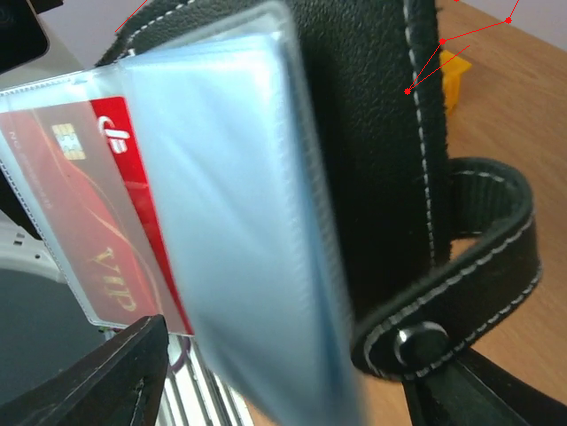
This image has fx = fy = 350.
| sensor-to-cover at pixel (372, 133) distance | 6.2 cm. |
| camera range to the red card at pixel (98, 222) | 11.3 cm. |
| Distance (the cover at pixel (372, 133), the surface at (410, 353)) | 3.9 cm. |
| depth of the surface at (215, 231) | 7.9 cm. |
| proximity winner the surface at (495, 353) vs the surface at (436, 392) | The surface at (436, 392). |
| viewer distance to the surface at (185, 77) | 6.7 cm. |
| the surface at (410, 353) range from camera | 5.9 cm. |
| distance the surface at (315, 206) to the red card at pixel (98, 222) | 8.0 cm. |
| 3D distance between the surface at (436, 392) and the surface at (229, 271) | 5.5 cm. |
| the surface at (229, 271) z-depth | 8.2 cm. |
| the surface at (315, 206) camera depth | 6.8 cm. |
